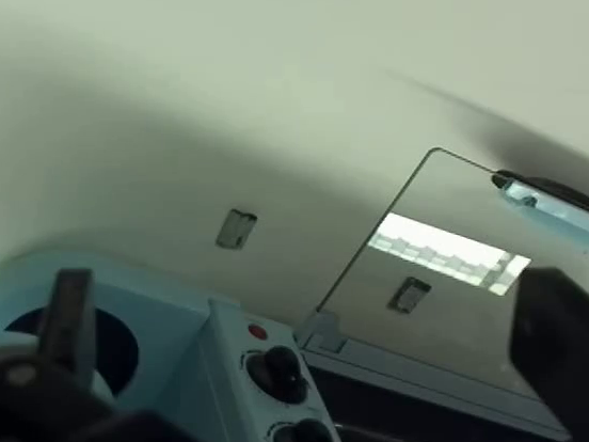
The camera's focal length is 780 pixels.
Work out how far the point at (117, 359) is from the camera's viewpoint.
0.478 metres
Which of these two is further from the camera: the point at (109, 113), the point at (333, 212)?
the point at (333, 212)
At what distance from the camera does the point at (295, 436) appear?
0.407 metres
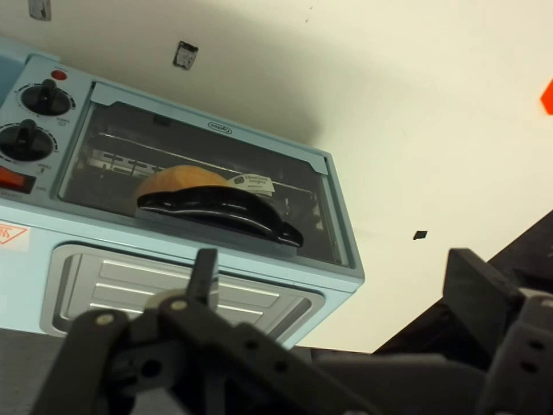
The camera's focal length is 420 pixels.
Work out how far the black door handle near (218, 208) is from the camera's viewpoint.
0.312 metres
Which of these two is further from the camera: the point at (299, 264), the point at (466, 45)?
the point at (466, 45)
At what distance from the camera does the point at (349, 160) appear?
0.541 metres
